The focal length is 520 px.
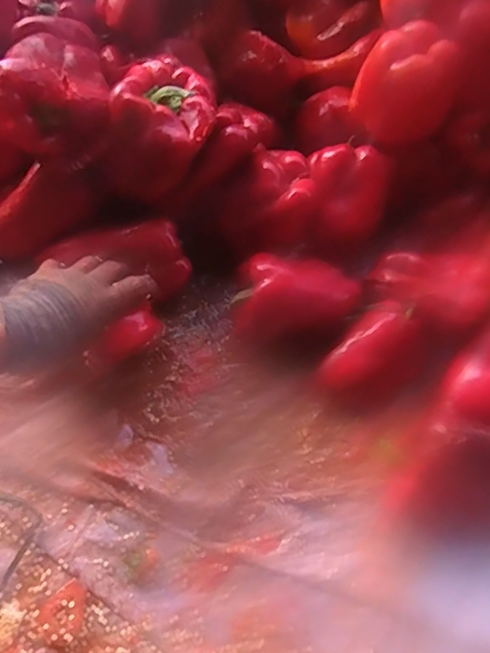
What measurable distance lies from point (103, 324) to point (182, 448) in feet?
0.473

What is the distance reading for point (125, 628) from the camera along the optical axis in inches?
16.79

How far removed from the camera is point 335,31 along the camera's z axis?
1.916 ft

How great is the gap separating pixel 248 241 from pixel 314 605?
13.52 inches

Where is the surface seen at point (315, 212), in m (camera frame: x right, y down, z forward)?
(0.072, -0.117, 0.526)

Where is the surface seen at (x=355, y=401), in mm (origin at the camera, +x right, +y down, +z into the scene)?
(111, 75, 520)

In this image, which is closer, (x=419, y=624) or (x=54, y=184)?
(x=419, y=624)

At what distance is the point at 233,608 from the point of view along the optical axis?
0.437 metres

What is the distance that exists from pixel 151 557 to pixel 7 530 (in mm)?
134

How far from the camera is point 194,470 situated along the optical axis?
485 millimetres

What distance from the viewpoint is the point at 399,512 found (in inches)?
18.74

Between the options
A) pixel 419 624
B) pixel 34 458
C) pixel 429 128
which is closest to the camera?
pixel 419 624

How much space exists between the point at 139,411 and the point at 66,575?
15.3 centimetres

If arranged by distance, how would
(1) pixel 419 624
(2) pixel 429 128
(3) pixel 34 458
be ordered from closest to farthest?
(1) pixel 419 624, (3) pixel 34 458, (2) pixel 429 128

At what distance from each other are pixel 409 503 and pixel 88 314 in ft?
1.096

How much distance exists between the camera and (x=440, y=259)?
0.549 metres

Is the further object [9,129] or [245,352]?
[245,352]

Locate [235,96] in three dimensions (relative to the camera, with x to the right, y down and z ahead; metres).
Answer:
(-0.011, -0.266, 0.595)

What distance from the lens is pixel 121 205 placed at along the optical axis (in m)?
0.562

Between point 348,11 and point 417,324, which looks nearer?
point 417,324

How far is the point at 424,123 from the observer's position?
53.2cm

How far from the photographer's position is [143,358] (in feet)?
1.749

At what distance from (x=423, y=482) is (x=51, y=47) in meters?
0.536
